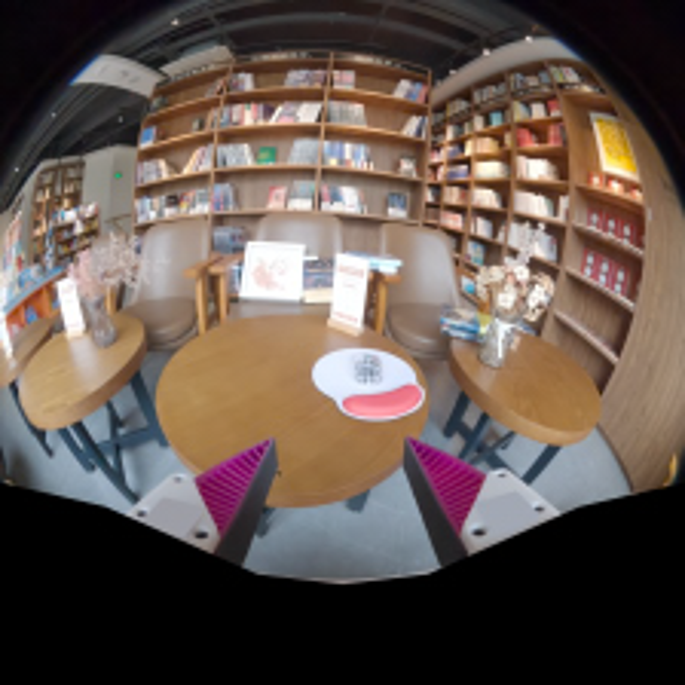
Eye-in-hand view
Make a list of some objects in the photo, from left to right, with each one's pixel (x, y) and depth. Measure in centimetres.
1. brown leather chair: [172, 304]; 111.0 cm
2. round wooden side table: [233, 386]; 51.6 cm
3. book: [267, 154]; 182.2 cm
4. framed picture: [273, 270]; 122.5 cm
5. book: [276, 197]; 206.8 cm
6. book: [301, 194]; 189.0 cm
7. brown leather chair: [319, 233]; 129.0 cm
8. white table sign: [353, 273]; 71.2 cm
9. book: [399, 203]; 210.4 cm
10. brown leather chair: [426, 282]; 138.9 cm
11. glass vase: [496, 340]; 64.9 cm
12. round wooden side table: [539, 392]; 57.6 cm

